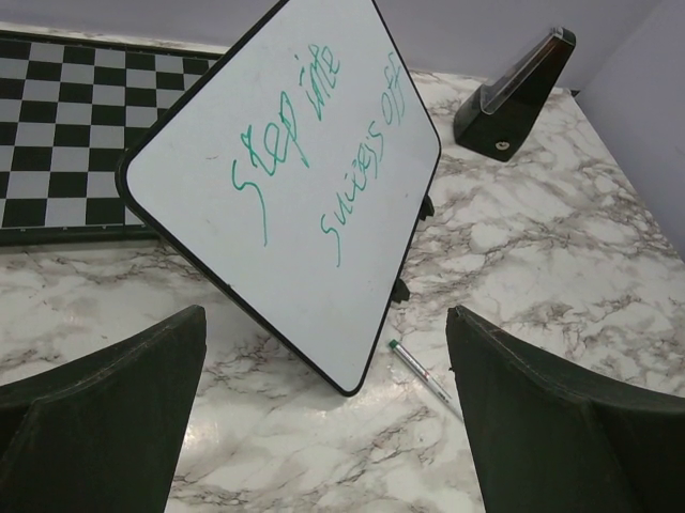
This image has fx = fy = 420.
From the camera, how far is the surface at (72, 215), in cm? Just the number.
43.2

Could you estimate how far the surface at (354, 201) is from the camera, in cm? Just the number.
44.4

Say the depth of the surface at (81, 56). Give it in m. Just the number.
0.543

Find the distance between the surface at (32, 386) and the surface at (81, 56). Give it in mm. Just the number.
620

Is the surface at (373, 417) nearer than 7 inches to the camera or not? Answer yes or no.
No.

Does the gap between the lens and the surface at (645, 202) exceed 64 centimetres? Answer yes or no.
Yes.

